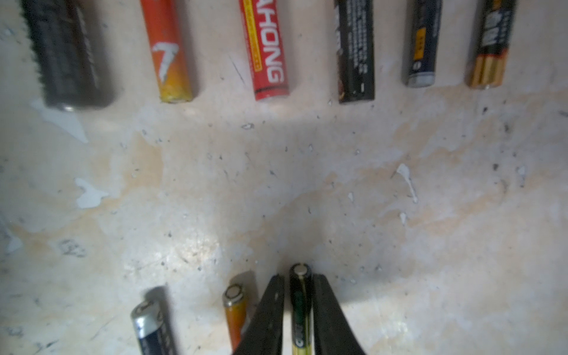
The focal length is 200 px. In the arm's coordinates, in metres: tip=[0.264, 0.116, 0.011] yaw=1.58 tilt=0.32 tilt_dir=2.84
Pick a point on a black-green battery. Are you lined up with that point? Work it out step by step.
Black-green battery: pixel (301, 310)
Where the gripper would land: (299, 289)
Offset right in the image ≈ 0.000 m
Offset up in the image ≈ -0.005 m
Image right, in the arm's axes = (cos(yaw), sin(yaw)) = (cos(1.58), sin(1.58)) = (-0.009, 1.000)
Image up, in the arm's axes = (-sin(yaw), cos(yaw)) = (-1.000, -0.009)
Move = offset right * image right + offset up * image up = 0.000 * (-0.009, 1.000) + (-0.005) * (-1.000, -0.009) = (0.005, 0.000) m
Goal = tip + move = (0.264, 0.116) + (0.005, 0.000) = (0.269, 0.116) m
Distance to move = sqrt(0.005^2 + 0.000^2) = 0.005 m
Lined up (within 0.02 m)? 0.005 < 0.02, so yes
